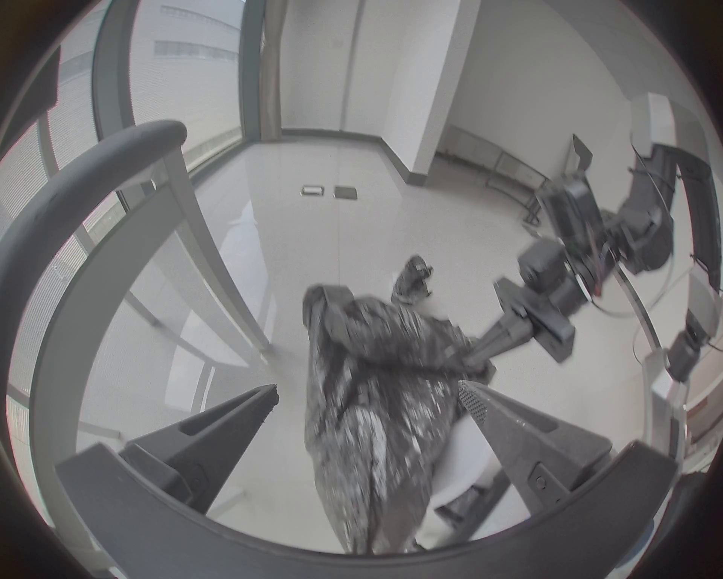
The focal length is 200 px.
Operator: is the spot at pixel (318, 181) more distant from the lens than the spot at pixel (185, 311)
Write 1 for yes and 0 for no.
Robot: 1
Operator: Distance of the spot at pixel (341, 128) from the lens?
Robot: Approximately 69.4 inches.
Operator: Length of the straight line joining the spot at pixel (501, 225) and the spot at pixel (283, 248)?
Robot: Approximately 52.0 inches.
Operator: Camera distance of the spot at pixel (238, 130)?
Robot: Approximately 51.9 inches.
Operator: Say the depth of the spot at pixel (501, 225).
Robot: Approximately 43.3 inches.
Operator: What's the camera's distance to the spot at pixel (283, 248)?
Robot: Approximately 25.1 inches.
